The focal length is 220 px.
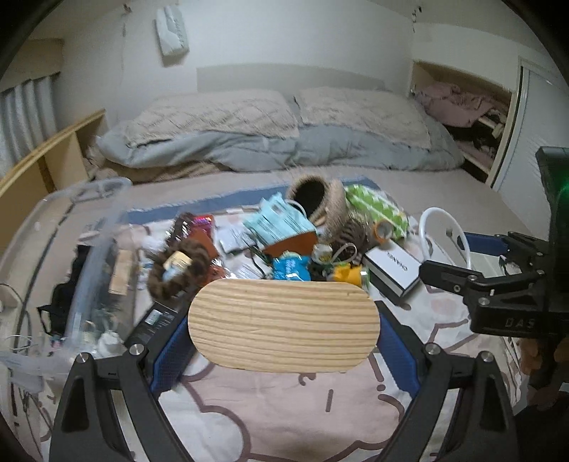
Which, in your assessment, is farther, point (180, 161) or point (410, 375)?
point (180, 161)

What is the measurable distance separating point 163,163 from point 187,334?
0.754 meters

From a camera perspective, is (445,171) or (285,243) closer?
(285,243)

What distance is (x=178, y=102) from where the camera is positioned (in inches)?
26.88

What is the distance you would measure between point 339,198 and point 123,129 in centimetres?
84.8

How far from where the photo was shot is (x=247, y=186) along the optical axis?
2.208 feet

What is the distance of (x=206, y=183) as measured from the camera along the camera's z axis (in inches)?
26.95

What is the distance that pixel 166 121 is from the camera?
0.630 metres

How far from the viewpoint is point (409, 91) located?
3.512 ft

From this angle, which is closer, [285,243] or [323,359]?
[323,359]

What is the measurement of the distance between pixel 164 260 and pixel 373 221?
17.45 inches

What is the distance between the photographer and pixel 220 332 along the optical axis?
0.087 meters

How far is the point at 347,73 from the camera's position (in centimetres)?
96.1

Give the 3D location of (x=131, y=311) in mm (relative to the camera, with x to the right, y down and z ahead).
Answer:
(-280, 126, 319)

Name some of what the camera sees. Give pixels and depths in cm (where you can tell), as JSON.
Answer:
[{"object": "grey duvet", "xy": [285, 146], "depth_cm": 73.8}, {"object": "fuzzy slipper", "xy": [320, 199], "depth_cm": 50.8}, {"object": "white box", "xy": [393, 268], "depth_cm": 37.2}, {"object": "clear plastic bin", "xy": [82, 227]}, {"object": "oval wooden board", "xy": [283, 325], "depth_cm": 8.7}]

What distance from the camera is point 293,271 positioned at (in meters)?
0.371

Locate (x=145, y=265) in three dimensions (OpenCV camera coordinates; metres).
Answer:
(-0.295, 0.047, 0.402)

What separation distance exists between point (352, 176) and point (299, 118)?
317 millimetres
